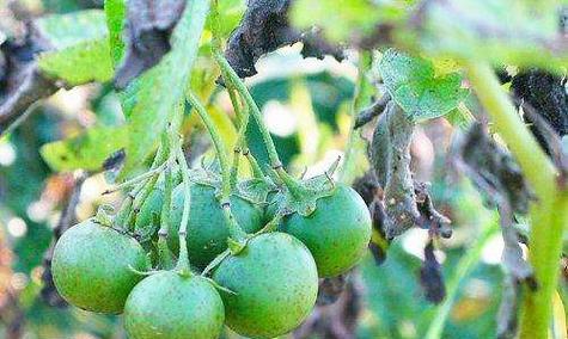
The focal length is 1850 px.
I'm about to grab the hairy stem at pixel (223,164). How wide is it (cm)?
0.2
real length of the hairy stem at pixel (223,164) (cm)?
3.5
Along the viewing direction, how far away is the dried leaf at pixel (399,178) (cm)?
46.2
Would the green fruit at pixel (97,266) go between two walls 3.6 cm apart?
Yes.
